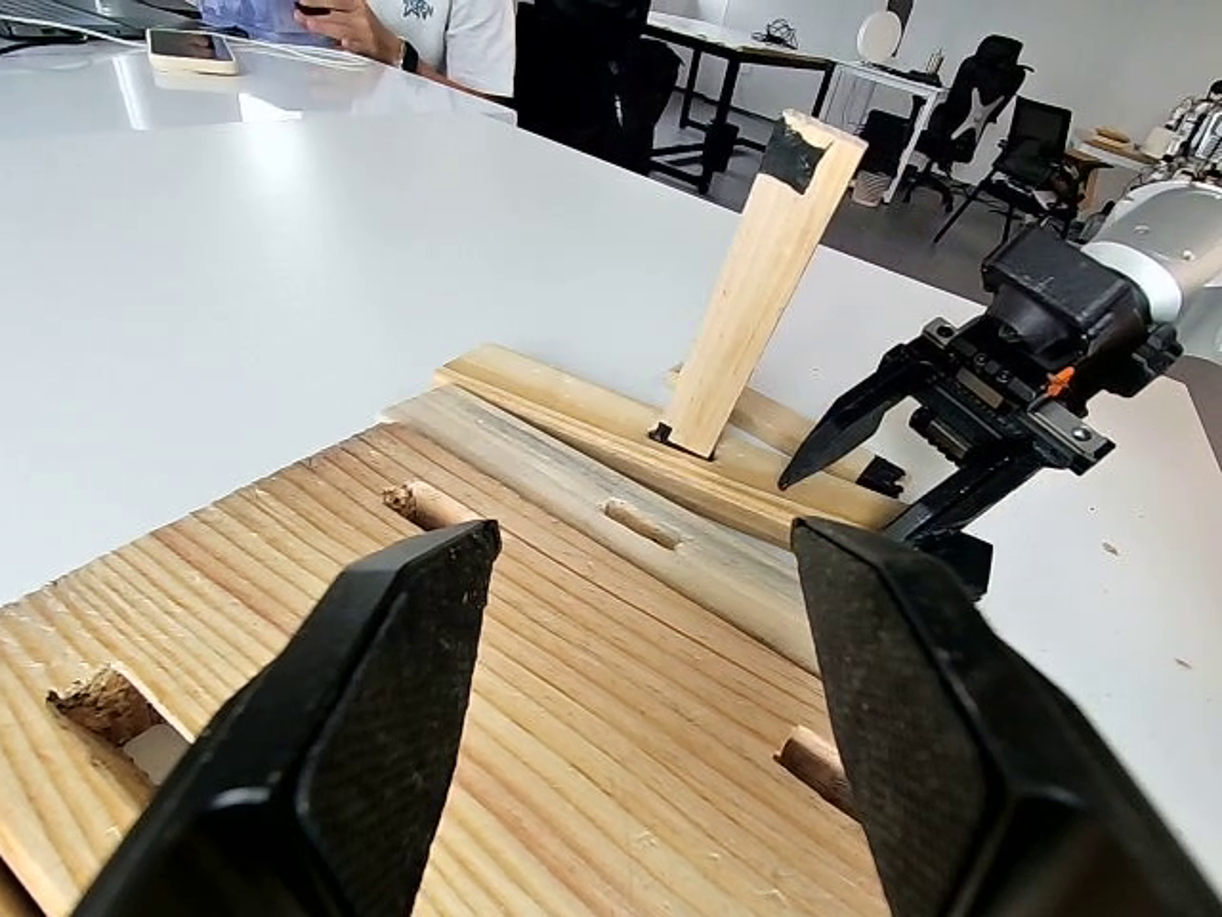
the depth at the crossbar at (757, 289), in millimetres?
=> 205
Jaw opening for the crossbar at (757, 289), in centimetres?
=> 2.7
